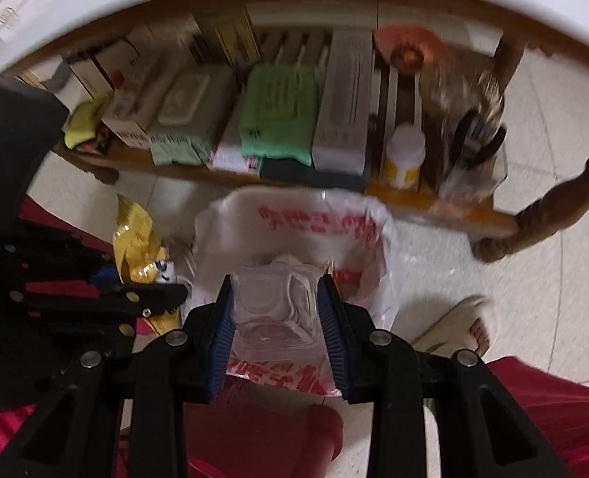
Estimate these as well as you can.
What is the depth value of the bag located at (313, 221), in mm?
Approximately 394 mm.
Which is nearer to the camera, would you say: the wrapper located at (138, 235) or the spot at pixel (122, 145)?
The wrapper located at (138, 235).
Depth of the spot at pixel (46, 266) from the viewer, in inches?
Approximately 4.5 in.
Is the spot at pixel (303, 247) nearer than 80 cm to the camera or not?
Yes.
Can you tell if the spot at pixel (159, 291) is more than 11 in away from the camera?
No.
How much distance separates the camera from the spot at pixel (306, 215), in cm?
Approximately 38.0 cm.
